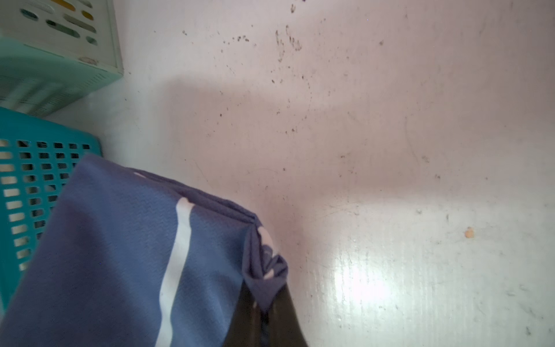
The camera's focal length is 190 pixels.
Is the point at (162, 183) farther from the camera than the point at (254, 196), or is it the other way around? Reply in plain English.
For the point at (162, 183) versus the point at (254, 196), the deeper object is the point at (254, 196).

How much distance separates the camera from the point at (77, 259)? Reply in plain English.
The camera's distance to the point at (77, 259) comes out to 11.4 cm.

How much distance separates the camera from the point at (447, 303)? Reply in plain English.
The camera depth at the point at (447, 303) is 12.4 cm.

Could you estimate how far the point at (258, 196) is from the camera? Reply in plain English.
From the lens, the point at (258, 196) is about 17.1 cm away.

Depth of the point at (489, 60) from the viewer? Reply in plain English.
Along the camera's viewing axis, the point at (489, 60) is 10.6 cm out.

Is the point at (39, 286) less than 6 cm from the camera? Answer yes or no.
No

Q: distance between the point at (447, 303) and the point at (254, 196)? Reply in plain English.
The distance from the point at (447, 303) to the point at (254, 196) is 14.8 cm.

Report the point-to-point distance between the point at (258, 196) and the point at (39, 286). Reply in plain English.
A string stretched from the point at (258, 196) to the point at (39, 286) would measure 13.7 cm.

